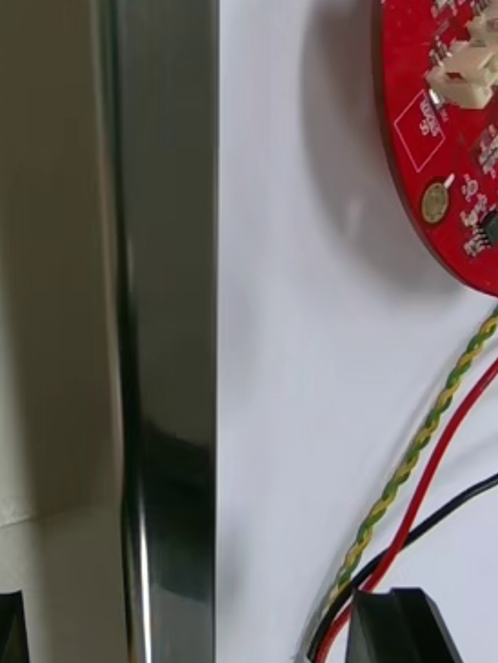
depth from camera for the red board near (495, 102)
Round it. The camera is 11 cm from the red board near (495, 102).
From the red board near (495, 102), how far is pixel (53, 98)? Round it. I'd say 7 cm.
please estimate depth for pixel (53, 98)
Round it. Depth: 9 cm.
Taking 6 cm as the threshold, is pixel (473, 51) beyond it from the camera? yes
Distance between pixel (44, 478) and pixel (331, 458) please
Round it. Just about 6 cm.
What's the range from the camera to pixel (331, 458)? Round it. Around 15 cm.
